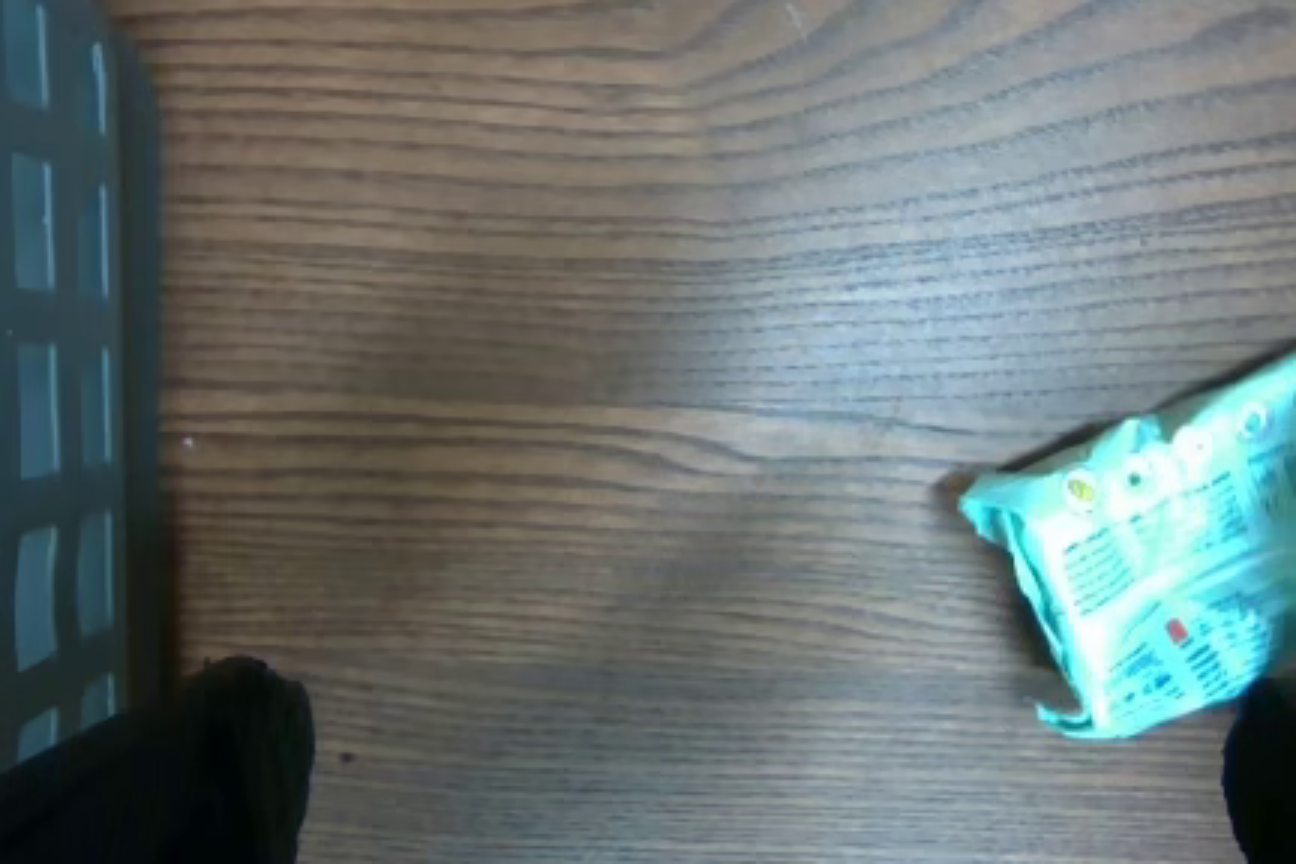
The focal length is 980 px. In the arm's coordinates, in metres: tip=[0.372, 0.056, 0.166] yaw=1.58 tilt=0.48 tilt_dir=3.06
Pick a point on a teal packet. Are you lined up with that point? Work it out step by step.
Teal packet: at (1207, 538)
Going straight down, the gripper lands at: (724, 514)
Gap right in the picture: about 0.126 m
Gap up in the picture: about -0.003 m
Picture right, in the arm's axes = (cos(yaw), sin(yaw)) = (cos(1.58), sin(1.58)) = (-0.009, 1.000)
Picture up, in the arm's axes = (-sin(yaw), cos(yaw)) = (-1.000, -0.009)
Move = gap right * picture right + gap up * picture up = 0.126 * (-0.009, 1.000) + (-0.003) * (-1.000, -0.009) = (0.002, 0.126) m
Target = tip + move = (0.372, 0.056) + (0.002, 0.126) = (0.374, 0.182) m
Distance to move = sqrt(0.002^2 + 0.126^2) = 0.126 m
Lined up (within 0.02 m)? 0.126 >= 0.02, so no
